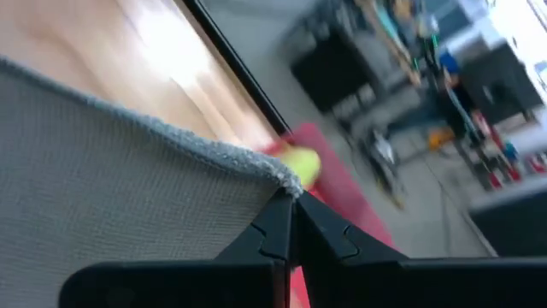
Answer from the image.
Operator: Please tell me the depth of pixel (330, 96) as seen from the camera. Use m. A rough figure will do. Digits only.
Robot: 2.7
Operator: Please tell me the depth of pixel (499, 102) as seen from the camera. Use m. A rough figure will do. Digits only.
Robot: 2.5
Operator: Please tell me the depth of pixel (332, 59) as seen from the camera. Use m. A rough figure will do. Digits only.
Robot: 2.5
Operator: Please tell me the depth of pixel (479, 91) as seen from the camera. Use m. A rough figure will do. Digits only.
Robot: 2.5
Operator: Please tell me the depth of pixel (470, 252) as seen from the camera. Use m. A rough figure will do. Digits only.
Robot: 4.0
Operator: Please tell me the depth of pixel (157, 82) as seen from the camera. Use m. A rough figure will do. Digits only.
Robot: 0.3
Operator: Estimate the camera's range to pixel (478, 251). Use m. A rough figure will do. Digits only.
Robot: 4.3
